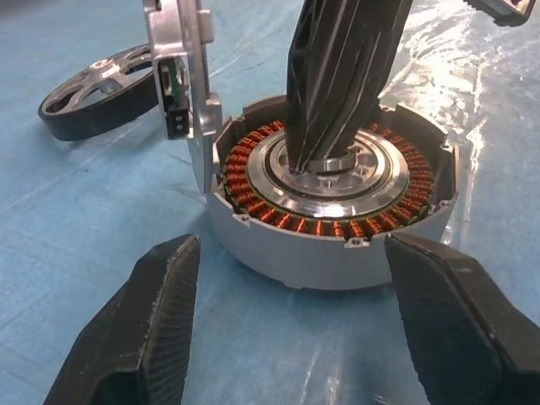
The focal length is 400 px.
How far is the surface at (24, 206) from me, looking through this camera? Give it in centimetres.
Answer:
17.8 cm
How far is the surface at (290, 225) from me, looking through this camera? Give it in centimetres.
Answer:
12.7 cm
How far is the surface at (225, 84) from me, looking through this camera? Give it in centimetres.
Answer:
26.7 cm
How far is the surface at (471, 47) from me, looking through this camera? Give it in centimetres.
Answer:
31.1 cm
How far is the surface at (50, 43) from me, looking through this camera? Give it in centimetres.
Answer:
33.7 cm
